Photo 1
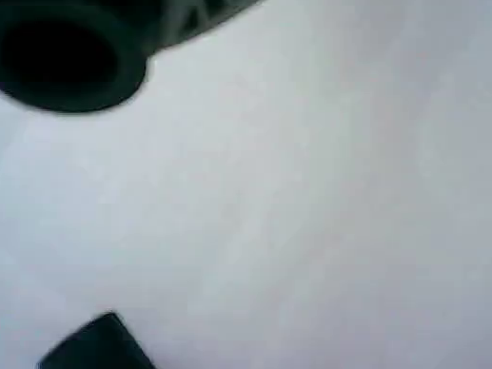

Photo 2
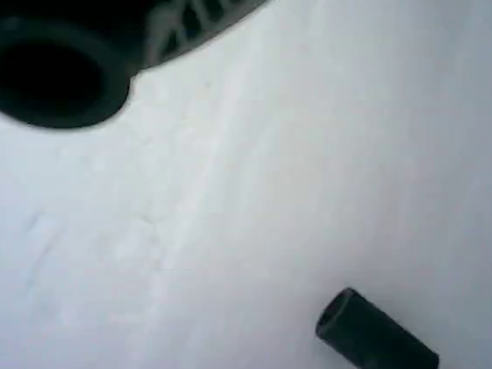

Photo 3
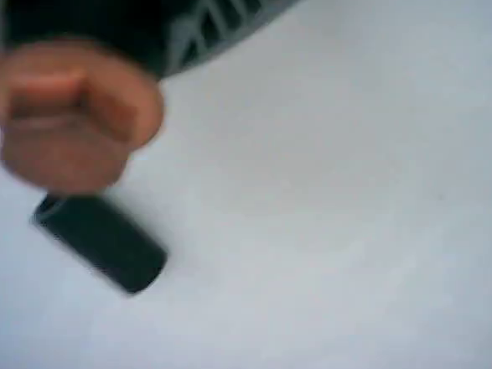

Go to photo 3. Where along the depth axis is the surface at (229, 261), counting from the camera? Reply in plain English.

The distance from the camera to the surface at (229, 261) is 22.8 centimetres.

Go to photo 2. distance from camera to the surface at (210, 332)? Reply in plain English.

The camera is separated from the surface at (210, 332) by 21.3 centimetres.

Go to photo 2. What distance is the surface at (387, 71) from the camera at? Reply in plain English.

The distance from the camera to the surface at (387, 71) is 22.2 centimetres.

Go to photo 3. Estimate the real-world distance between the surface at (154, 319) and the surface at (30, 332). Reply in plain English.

In the real scene, the surface at (154, 319) and the surface at (30, 332) are separated by 6.4 centimetres, point to point.

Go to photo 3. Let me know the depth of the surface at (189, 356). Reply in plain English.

The surface at (189, 356) appears at a camera distance of 19.8 centimetres.

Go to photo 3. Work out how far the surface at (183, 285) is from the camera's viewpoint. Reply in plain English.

Seen from the camera, the surface at (183, 285) lies at a depth of 22.0 centimetres.

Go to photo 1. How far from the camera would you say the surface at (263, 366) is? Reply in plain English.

The distance from the camera to the surface at (263, 366) comes out to 27.1 centimetres.

